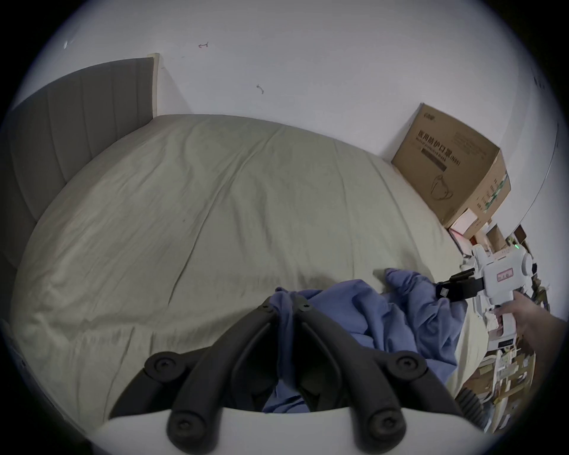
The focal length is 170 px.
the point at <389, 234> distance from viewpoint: 0.359 m
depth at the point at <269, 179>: 0.371 m
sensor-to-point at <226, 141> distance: 0.473 m
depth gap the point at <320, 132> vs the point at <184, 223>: 0.593 m
